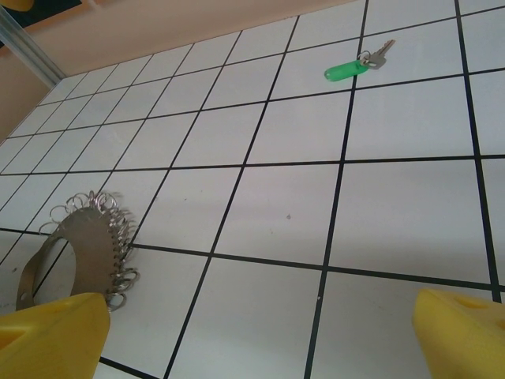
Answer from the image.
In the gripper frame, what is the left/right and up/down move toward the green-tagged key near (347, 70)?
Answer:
right by 10.3 centimeters, up by 4.0 centimeters
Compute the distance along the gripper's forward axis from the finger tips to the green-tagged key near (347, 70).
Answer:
30.1 centimeters
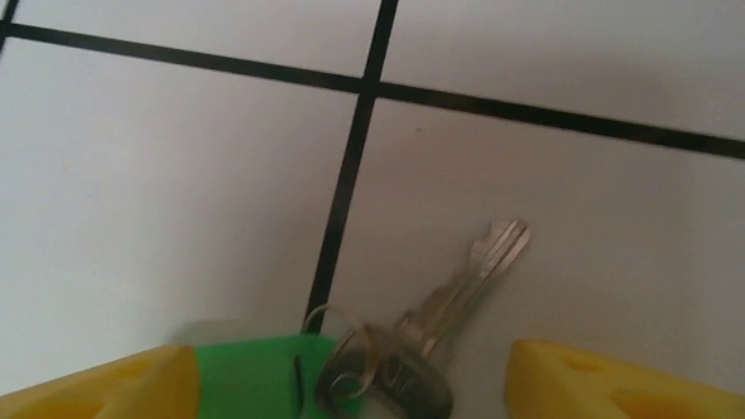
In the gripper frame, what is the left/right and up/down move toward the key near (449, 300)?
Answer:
right by 1.9 centimeters, up by 0.9 centimeters
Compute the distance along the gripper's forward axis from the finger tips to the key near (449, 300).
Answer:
0.9 centimeters
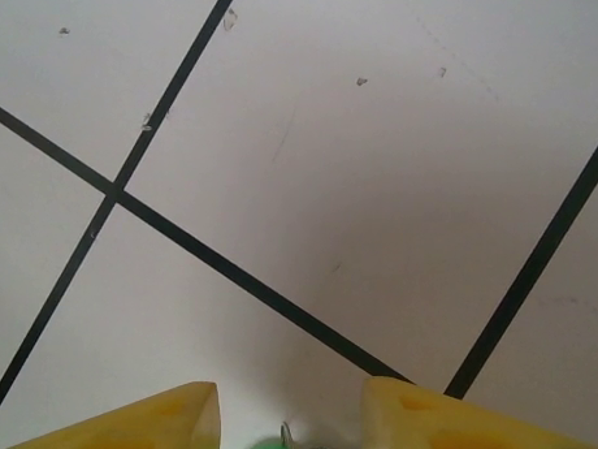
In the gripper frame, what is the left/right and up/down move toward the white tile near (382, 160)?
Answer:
right by 2.3 centimeters, up by 2.9 centimeters
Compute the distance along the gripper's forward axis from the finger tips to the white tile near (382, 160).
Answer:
4.9 centimeters
